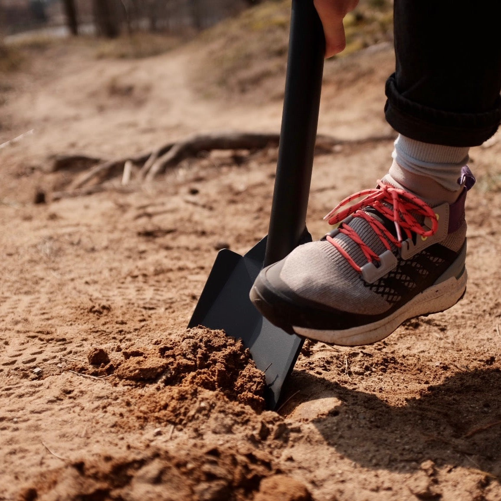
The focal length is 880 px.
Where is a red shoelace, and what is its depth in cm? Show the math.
Location: (393, 212)
Endpoints: (326, 236), (430, 208)
Size in pixels = √((430 - 326)² + (236 - 208)²) = 108 px
Actual size ≈ 12.5 cm
Depth = focal length · actual size / size in pixels = 880 · 12.5 / 108 = 101.9 cm
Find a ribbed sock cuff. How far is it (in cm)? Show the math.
Location: (430, 160)
Endpoints: (394, 149), (460, 169)
Size in pixels = √((460 - 394)² + (169 - 149)²) = 69 px
Actual size ≈ 7.7 cm
Depth = focal length · actual size / size in pixels = 880 · 7.7 / 69 = 98.2 cm
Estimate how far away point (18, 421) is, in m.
0.986
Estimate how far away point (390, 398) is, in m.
1.058
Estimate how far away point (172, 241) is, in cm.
170.4
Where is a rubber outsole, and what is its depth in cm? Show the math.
Location: (381, 326)
Endpoints: (274, 323), (463, 295)
Size in pixels = √((463 - 274)² + (323 - 295)²) = 191 px
Actual size ≈ 22.2 cm
Depth = focal length · actual size / size in pixels = 880 · 22.2 / 191 = 102.3 cm
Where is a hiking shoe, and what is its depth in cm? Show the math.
Location: (371, 267)
Endpoints: (267, 317), (465, 222)
Size in pixels = √((465 - 267)² + (317 - 222)²) = 220 px
Actual size ≈ 25.3 cm
Depth = focal length · actual size / size in pixels = 880 · 25.3 / 220 = 101.2 cm
